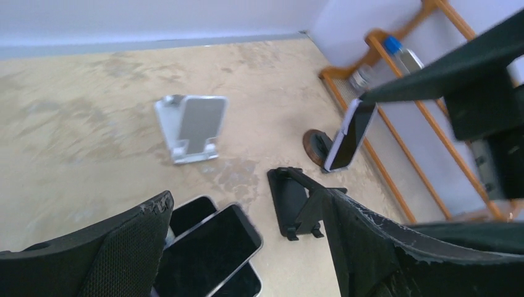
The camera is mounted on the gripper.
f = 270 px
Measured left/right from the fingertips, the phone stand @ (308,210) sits 7.0 centimetres to the right.
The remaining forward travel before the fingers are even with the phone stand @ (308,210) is 11.5 centimetres.
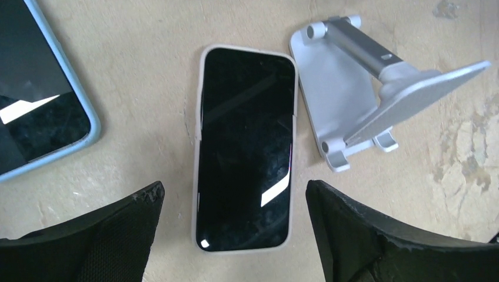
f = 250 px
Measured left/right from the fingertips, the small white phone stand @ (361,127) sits 7.6 centimetres to the right.
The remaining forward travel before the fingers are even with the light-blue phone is 2.8 centimetres.
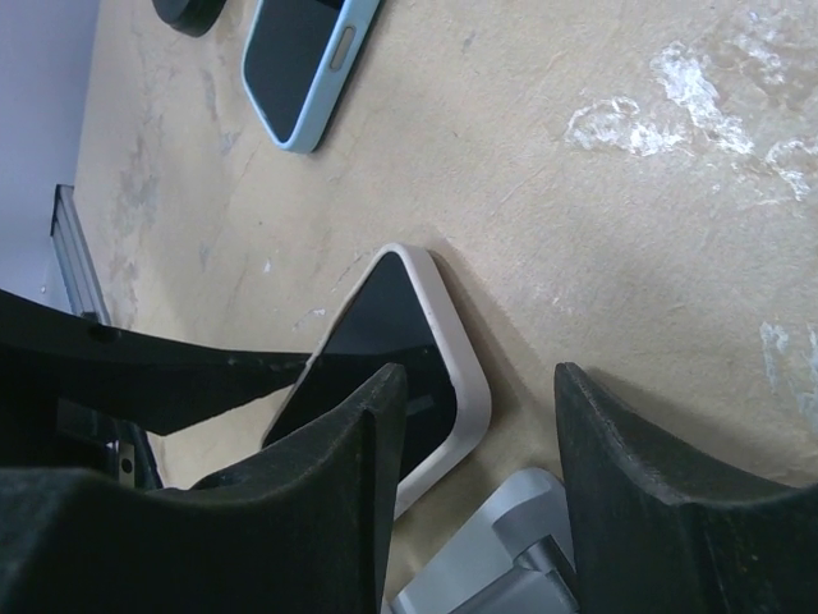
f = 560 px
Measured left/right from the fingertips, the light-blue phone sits 7.1 centimetres to the left.
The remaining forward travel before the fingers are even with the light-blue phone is 14.5 centimetres.
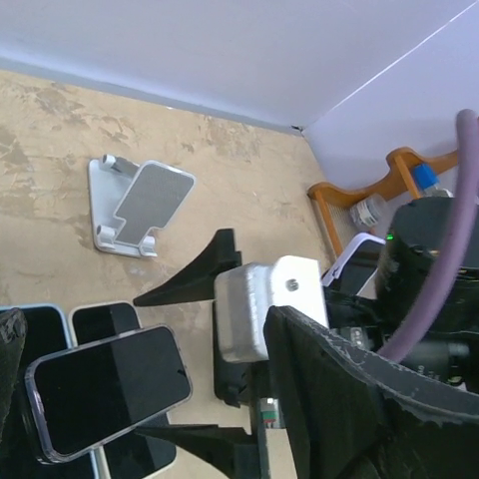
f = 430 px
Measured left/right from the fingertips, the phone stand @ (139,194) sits 2.6 centimetres to the left.
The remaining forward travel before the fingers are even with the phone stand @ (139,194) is 22.3 centimetres.
